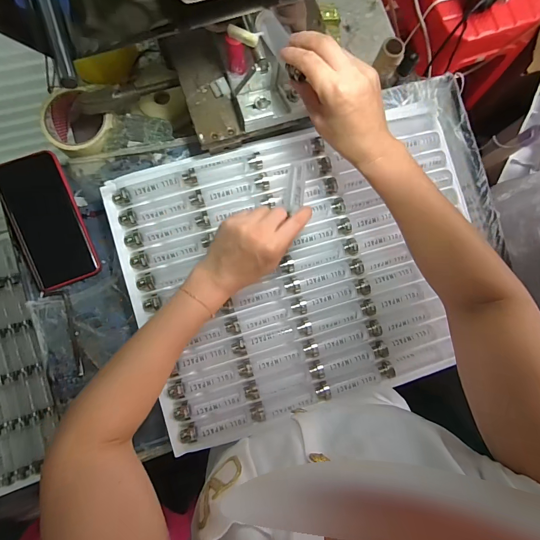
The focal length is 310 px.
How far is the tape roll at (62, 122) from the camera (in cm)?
44.8
